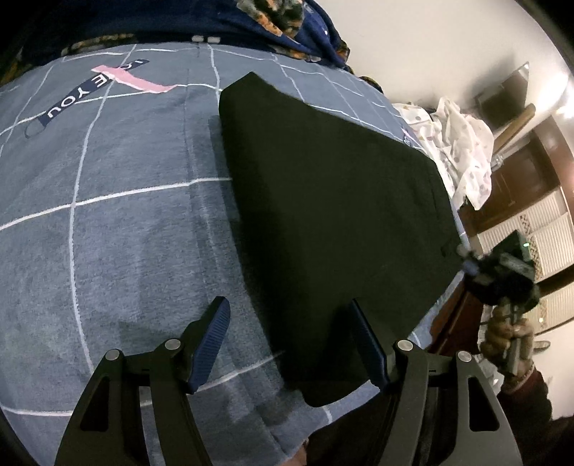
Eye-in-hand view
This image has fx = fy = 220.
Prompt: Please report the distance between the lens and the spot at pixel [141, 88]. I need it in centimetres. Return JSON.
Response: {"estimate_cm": 14}

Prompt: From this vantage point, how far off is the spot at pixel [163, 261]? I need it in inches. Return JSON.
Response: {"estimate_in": 4}

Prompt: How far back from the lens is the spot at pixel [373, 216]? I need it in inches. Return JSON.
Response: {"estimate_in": 7}

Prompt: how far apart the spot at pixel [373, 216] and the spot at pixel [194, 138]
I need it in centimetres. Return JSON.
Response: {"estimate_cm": 16}

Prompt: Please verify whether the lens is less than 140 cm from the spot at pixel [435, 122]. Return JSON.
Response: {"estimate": true}

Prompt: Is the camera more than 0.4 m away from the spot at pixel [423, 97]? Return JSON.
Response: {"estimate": true}

